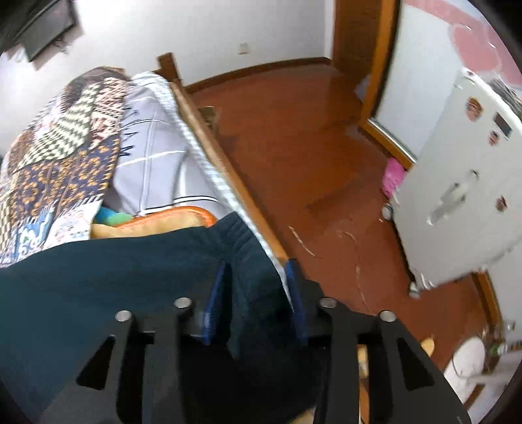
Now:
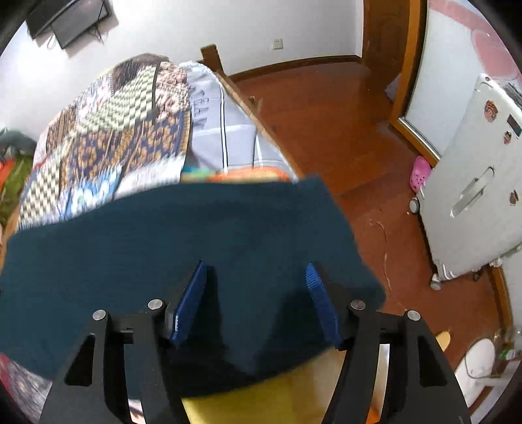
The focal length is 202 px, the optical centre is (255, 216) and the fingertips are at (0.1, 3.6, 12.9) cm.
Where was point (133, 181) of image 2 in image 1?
[59, 228]
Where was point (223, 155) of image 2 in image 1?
[142, 193]
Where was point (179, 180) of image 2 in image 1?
[90, 232]
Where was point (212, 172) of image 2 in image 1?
[130, 215]
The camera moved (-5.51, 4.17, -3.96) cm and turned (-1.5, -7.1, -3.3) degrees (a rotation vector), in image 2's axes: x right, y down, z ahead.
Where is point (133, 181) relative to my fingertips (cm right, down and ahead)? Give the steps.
Match in image 1: (59, 228)
Lens distortion: too large to triangulate
Estimated depth ~ 21.8 cm
Right of the camera ~ -15.2 cm
Down from the camera ~ -4.3 cm
Offset = (right, down, depth) - fingertips = (-15.2, -4.3, 21.8) - (0.1, 3.6, 12.9) = (-15.3, -7.9, 8.9) cm
Between the fingers? no
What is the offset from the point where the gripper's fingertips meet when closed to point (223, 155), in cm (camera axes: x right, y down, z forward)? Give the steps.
Match in image 1: (142, 193)
Lens distortion: too large to triangulate
Estimated depth ~ 24.6 cm
Right of the camera ~ -4.0 cm
Down from the camera ~ -7.8 cm
Offset = (right, down, depth) - fingertips = (-4.0, -7.8, 24.6) - (0.1, 3.6, 12.9) = (-4.1, -11.4, 11.7) cm
Between the fingers? no
